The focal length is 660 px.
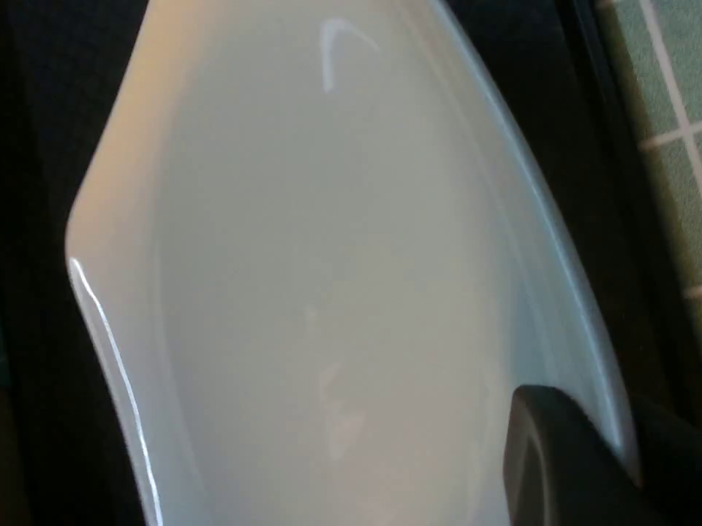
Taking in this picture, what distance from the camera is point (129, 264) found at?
275 millimetres

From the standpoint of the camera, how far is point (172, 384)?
0.263 meters

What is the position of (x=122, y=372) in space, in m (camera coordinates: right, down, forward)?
(-0.097, 0.047, 0.274)

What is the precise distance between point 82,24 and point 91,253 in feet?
0.407

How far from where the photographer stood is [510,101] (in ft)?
0.774

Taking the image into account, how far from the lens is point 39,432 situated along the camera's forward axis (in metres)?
0.335

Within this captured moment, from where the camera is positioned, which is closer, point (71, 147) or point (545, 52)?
point (545, 52)

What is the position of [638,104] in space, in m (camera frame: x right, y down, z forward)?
(0.093, -0.051, 0.222)

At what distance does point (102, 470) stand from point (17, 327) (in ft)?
0.299

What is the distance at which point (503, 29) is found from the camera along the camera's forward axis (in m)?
0.235

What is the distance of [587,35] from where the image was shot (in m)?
0.223

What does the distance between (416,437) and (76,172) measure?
23.3 cm

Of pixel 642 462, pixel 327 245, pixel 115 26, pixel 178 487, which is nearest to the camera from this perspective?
pixel 642 462

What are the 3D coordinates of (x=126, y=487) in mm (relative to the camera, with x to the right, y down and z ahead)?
(-108, 109, 313)

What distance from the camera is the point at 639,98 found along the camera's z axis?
222 mm

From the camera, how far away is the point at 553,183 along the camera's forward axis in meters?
0.230

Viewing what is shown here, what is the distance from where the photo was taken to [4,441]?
0.324 metres

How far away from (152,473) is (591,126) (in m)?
0.208

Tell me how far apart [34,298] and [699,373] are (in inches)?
12.02

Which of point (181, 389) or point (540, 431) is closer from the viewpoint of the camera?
point (540, 431)

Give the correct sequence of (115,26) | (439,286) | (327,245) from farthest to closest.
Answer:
(115,26) → (327,245) → (439,286)

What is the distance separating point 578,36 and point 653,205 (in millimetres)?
61

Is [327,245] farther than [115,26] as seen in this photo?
No
